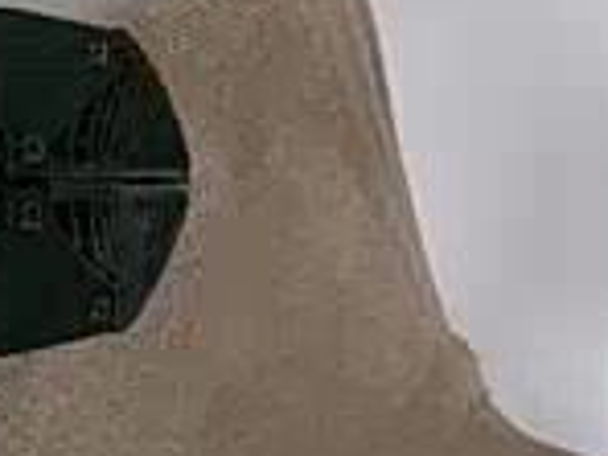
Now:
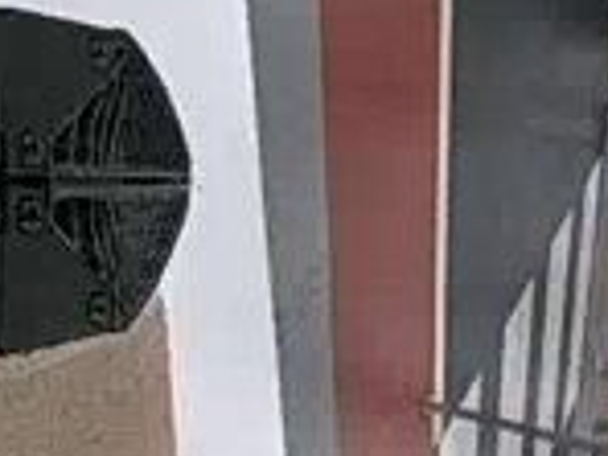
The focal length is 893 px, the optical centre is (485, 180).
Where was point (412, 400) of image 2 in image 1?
out of view
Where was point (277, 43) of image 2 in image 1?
out of view
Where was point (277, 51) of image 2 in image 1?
out of view
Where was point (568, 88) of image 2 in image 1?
out of view
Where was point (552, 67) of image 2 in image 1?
out of view
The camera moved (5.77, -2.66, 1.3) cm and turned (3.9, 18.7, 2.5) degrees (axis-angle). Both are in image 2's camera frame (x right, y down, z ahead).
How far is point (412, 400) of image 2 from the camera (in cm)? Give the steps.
In image 1: out of view, so can't triangulate
Depth by eye: about 357.2 cm
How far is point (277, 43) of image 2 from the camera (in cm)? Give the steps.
In image 1: out of view, so can't triangulate
Depth by eye: about 220.7 cm
